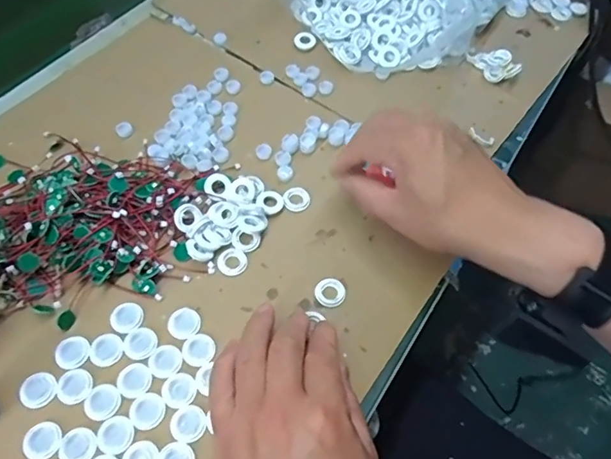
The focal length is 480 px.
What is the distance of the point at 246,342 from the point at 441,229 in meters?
0.15

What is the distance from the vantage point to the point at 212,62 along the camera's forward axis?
19.61 inches

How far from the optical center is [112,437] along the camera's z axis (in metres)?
0.31

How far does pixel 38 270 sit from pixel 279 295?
18.4cm

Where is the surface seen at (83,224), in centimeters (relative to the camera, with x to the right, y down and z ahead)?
(-17.1, -0.4, 37.2)

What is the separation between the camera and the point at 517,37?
545 millimetres

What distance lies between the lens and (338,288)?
0.38 meters

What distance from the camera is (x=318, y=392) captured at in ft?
0.91

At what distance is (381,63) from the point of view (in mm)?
496

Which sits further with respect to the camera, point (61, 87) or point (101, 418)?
point (61, 87)

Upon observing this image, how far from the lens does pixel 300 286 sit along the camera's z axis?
37.8 centimetres

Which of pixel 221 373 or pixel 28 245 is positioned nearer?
pixel 221 373

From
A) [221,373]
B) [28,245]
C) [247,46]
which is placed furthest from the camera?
[247,46]

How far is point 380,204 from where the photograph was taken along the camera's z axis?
34.7 centimetres

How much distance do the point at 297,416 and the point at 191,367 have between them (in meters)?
0.10

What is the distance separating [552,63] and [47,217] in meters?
0.52

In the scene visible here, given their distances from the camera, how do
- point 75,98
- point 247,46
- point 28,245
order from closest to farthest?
1. point 28,245
2. point 75,98
3. point 247,46

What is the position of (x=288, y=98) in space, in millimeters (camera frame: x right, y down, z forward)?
(-16, -129, 477)

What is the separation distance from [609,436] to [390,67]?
961 millimetres

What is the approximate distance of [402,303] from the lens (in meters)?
0.38

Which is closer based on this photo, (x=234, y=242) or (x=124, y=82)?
(x=234, y=242)

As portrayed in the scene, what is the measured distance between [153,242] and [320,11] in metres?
0.33

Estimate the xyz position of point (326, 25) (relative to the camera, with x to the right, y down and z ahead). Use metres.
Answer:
(0.023, -0.222, 0.524)
